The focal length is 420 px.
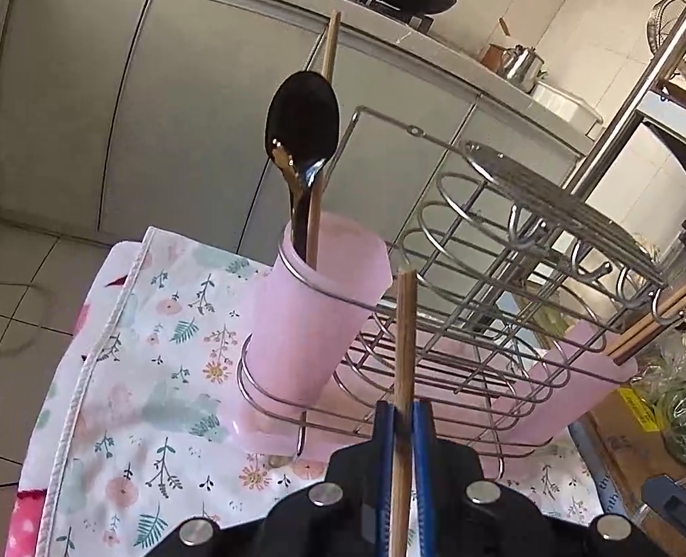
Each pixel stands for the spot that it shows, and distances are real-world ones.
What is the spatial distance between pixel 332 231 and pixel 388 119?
0.749 m

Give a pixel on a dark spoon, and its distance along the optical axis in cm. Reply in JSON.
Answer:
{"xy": [302, 124], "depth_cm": 18.3}

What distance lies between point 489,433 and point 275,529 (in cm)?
28.6

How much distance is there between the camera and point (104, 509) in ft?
0.655

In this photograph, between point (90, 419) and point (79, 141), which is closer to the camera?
point (90, 419)

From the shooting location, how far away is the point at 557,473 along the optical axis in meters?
0.358

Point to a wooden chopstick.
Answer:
(401,389)

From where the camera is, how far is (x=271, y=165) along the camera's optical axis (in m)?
0.965

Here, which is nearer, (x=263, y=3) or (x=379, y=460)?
(x=379, y=460)

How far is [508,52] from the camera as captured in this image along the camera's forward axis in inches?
43.71

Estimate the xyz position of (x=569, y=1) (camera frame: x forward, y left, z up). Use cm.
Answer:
(115.6, -79.9, 108.2)

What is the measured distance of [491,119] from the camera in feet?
3.095

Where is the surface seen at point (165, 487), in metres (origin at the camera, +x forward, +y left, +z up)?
(0.234, 0.122, -0.133)

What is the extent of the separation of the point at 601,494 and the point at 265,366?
1.422 feet

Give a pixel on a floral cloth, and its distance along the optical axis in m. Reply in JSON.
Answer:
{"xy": [149, 389], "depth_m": 0.274}

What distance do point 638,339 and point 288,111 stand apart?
11.71 inches

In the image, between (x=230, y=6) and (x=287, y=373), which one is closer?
(x=287, y=373)

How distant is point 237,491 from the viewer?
0.254 meters

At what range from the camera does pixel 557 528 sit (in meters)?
0.065

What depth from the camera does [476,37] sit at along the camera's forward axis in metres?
1.281
